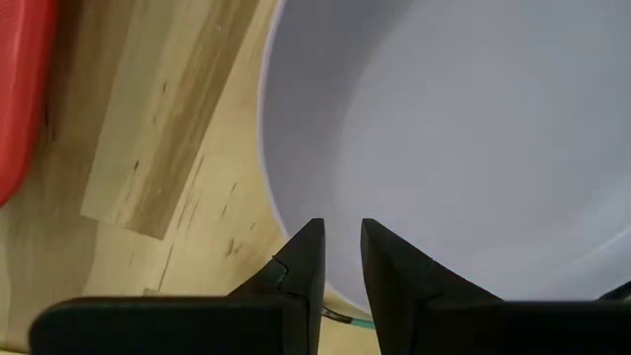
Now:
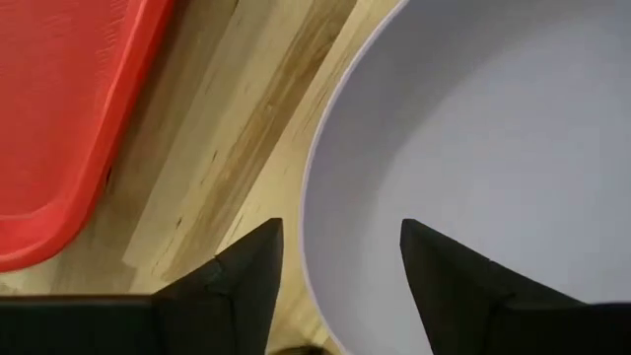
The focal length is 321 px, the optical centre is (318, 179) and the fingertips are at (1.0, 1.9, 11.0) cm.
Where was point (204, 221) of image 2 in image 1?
[163, 162]
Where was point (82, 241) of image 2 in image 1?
[31, 192]
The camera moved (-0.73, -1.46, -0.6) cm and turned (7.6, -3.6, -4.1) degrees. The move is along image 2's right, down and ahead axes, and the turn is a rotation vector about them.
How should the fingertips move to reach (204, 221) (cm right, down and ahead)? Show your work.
In image 1: (163, 162)
Lens distortion: small
Without the rotation = (163, 162) rotated by (-7.6, 3.6, 4.1) degrees = (187, 194)
Shift in y = 194 - 221 = -27 px
Pixels from centre = 194 - 179 = 15 px
Depth = (focal length × move down - pixels from centre × move ahead) / shift = (321 × (-1.46) - 15 × (-0.6)) / (-27) = (-468.66 - (-9)) / (-27) = -459.66 / (-27) = 17.0 cm
Right of the camera = (x - centre x) × depth / focal length = (204 - 318) × 17.0 / 321 = -6.0 cm
Down from the camera = (y - centre y) × depth / focal length = (221 - 179) × 17.0 / 321 = 2.2 cm
Offset = (right, down, depth) - fingertips = (-6.0, 2.2, 17.0) - (1.0, 1.9, 11.0) = (-7.0, 0.3, 6.0) cm
Between the fingers? no
